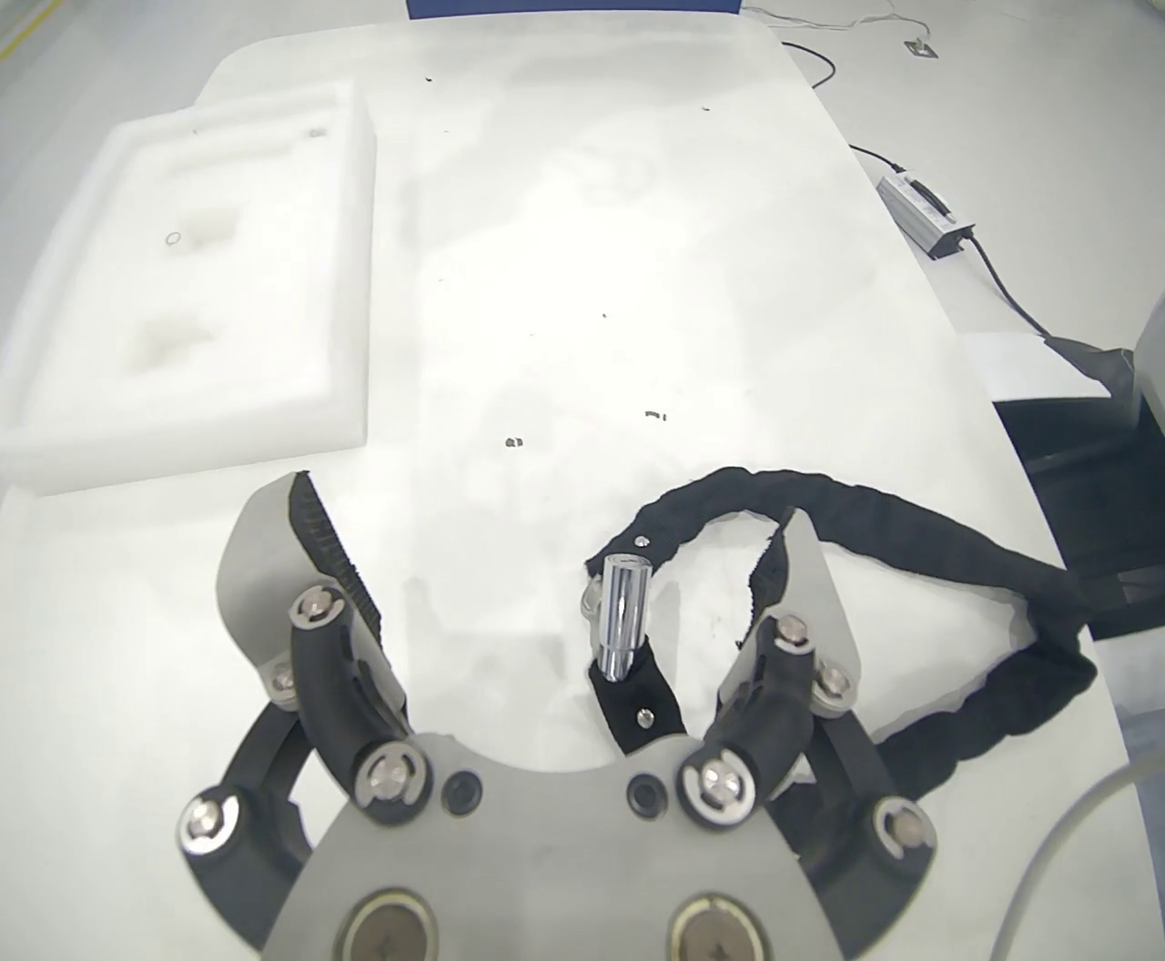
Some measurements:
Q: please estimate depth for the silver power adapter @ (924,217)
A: 43 in
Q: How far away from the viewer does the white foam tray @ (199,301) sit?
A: 10 in
